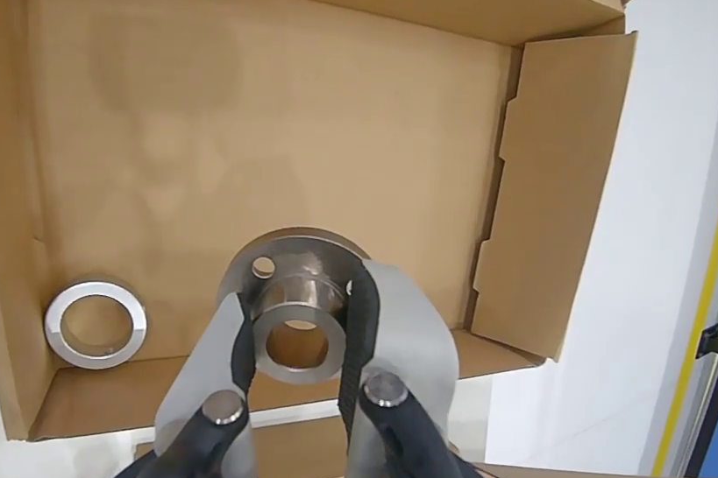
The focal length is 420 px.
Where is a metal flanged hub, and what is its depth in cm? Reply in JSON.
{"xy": [291, 277], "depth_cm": 11.4}
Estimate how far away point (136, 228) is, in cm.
22.6
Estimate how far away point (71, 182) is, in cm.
20.8
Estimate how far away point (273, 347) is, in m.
0.12
